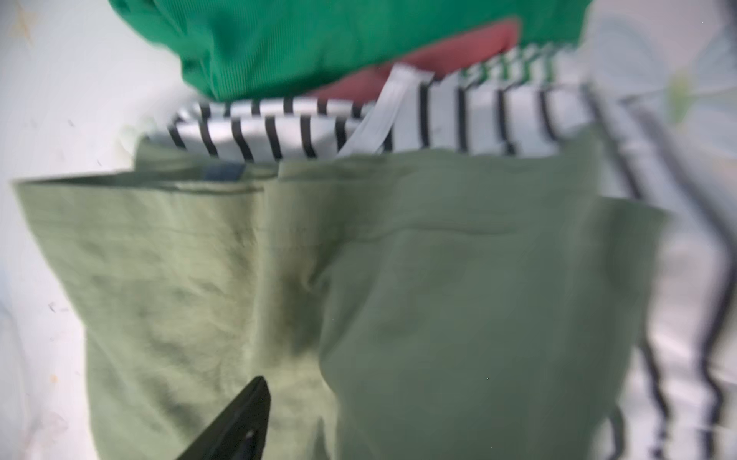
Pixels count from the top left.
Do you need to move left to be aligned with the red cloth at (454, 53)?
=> no
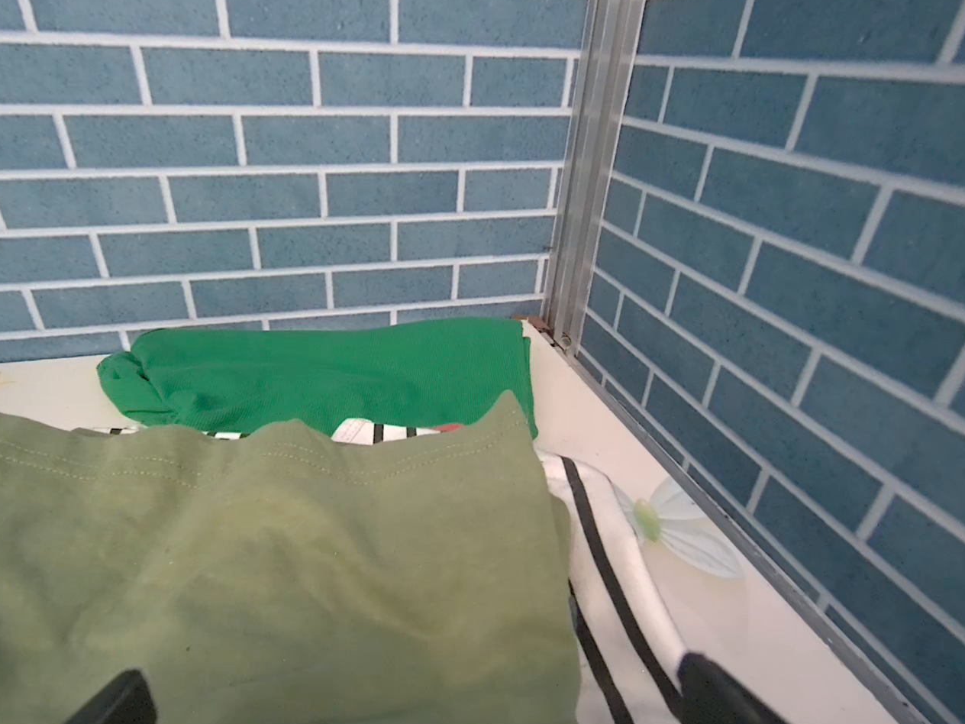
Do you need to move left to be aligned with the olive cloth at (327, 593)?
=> yes
